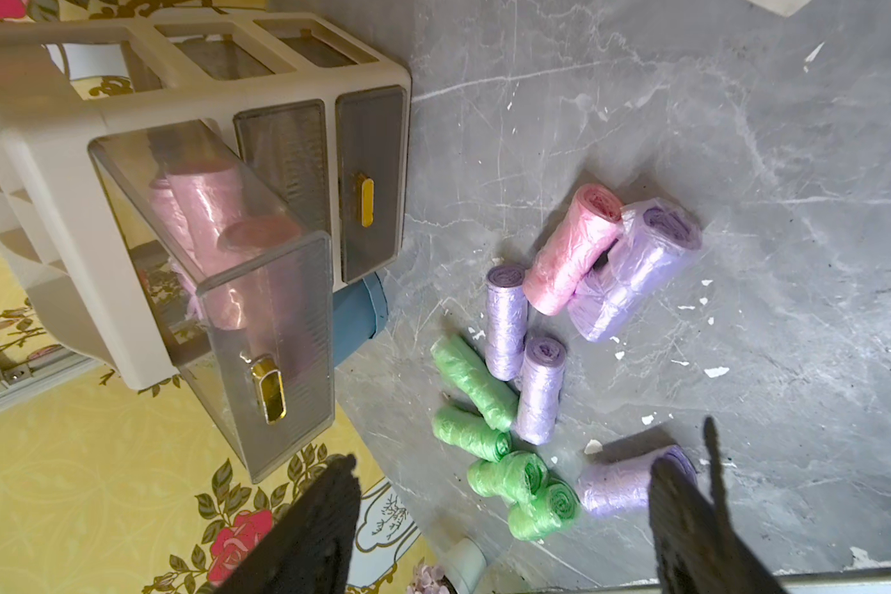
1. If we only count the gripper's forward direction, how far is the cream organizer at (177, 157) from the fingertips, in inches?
Around 7.4in forward.
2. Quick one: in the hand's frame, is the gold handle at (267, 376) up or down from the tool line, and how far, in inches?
Shift 3.4in down.
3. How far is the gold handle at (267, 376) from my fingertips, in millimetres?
About 197mm from the gold handle at (267, 376).
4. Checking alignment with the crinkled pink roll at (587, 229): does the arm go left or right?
Looks like right.
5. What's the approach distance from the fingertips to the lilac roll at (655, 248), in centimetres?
Roughly 15.7cm.
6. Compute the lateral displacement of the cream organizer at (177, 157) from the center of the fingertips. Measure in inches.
Just about 7.6in left.
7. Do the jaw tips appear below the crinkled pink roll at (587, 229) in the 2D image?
Yes.
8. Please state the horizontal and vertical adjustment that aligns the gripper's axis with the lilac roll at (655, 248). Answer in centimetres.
The gripper should go 9.2cm right and 2.8cm down.
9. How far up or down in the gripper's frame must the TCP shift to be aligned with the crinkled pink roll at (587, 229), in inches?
The gripper should go 1.3in down.
